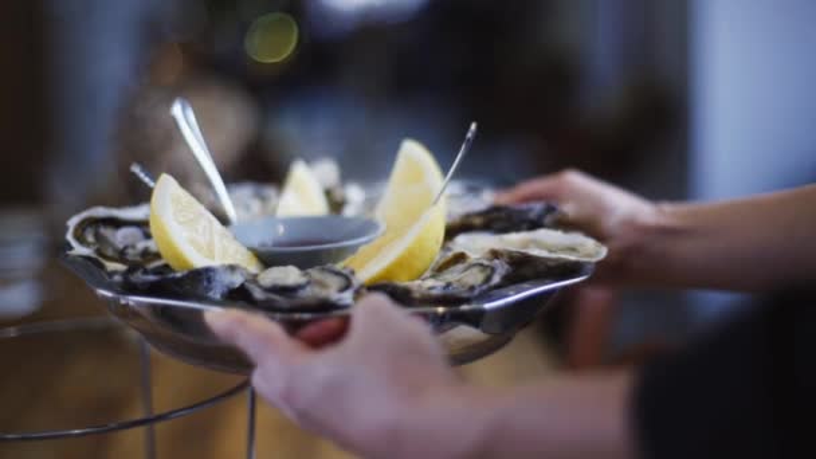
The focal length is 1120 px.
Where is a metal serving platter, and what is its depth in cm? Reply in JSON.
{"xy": [212, 353], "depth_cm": 59.4}
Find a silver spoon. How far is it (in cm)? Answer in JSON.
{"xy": [201, 152], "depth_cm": 74.1}
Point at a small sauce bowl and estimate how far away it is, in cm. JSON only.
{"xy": [306, 238], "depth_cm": 72.0}
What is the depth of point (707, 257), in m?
0.837
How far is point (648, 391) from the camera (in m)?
0.467
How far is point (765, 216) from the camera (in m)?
0.799
